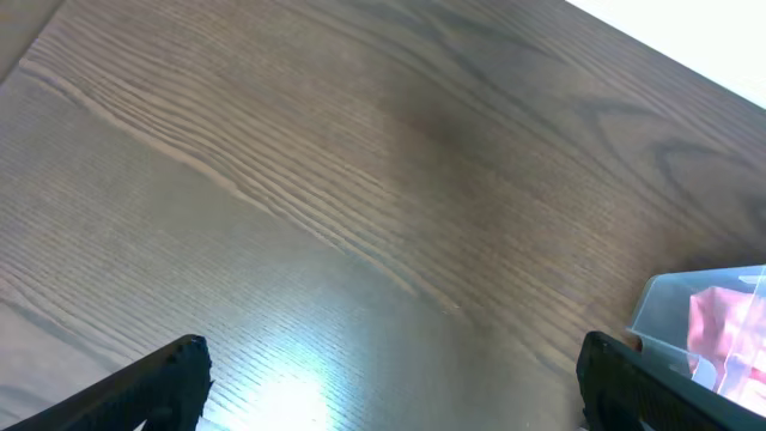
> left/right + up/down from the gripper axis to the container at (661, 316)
26.6 cm to the right / 17.7 cm down
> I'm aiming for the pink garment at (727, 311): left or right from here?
right
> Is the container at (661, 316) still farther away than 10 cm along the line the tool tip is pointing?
yes
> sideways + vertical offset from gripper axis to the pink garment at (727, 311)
28.5 cm to the right / 14.0 cm down
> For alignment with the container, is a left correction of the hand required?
no
